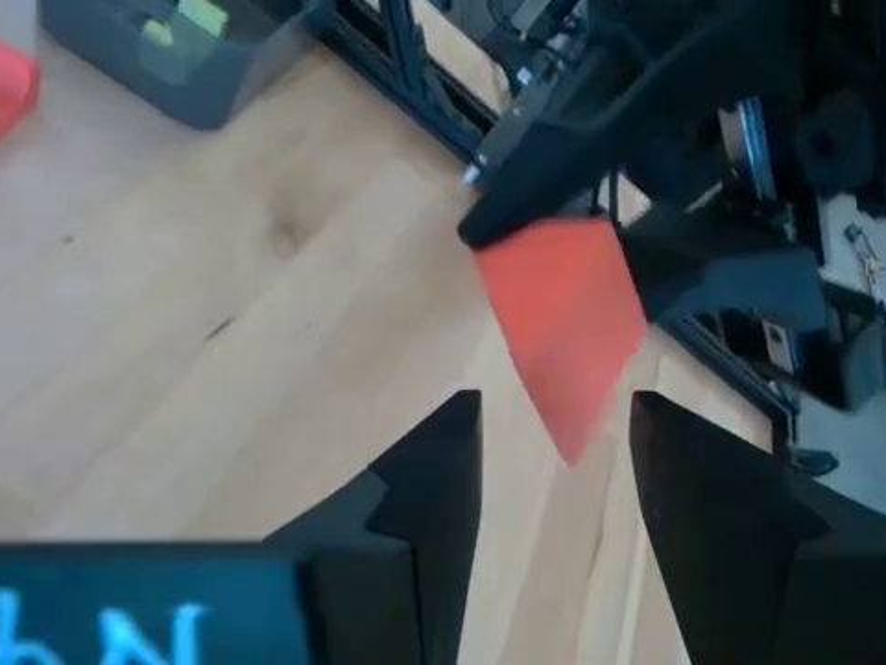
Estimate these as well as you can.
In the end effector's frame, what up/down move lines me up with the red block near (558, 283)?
up by 2 cm

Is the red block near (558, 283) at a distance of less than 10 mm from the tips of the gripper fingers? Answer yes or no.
no

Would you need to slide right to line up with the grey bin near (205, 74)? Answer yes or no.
no

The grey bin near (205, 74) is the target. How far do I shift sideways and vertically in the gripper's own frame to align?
left by 19 cm, then up by 7 cm

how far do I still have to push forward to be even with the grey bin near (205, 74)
30 cm

